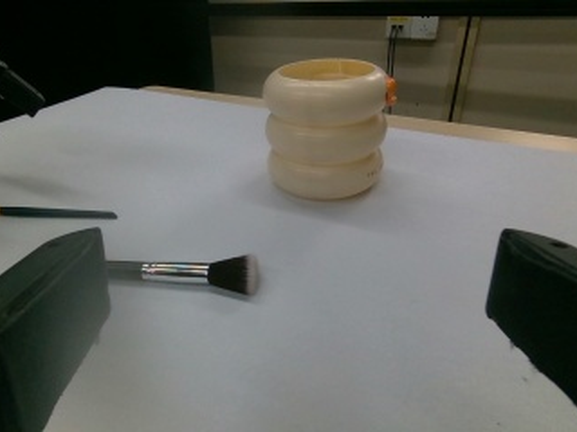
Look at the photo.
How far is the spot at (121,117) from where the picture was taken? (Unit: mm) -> 545
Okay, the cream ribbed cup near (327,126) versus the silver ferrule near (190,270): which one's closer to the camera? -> silver ferrule
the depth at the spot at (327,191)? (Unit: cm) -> 32
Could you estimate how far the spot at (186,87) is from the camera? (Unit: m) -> 1.38
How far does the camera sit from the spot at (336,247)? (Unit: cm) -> 28
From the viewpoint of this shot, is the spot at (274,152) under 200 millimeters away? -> Nope.
